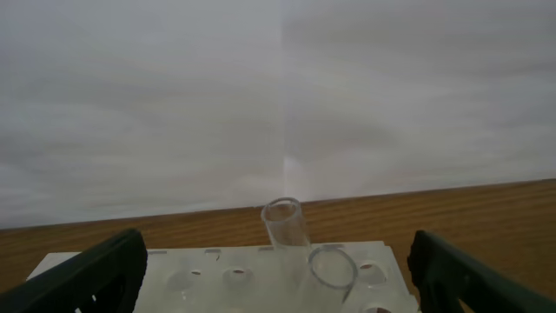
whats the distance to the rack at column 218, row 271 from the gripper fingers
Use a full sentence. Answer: The straight-line distance between the gripper tips and the rack at column 218, row 271 is 58 millimeters.
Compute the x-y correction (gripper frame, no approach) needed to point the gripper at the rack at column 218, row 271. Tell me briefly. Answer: Move the gripper 30 millimeters left and 43 millimeters down.
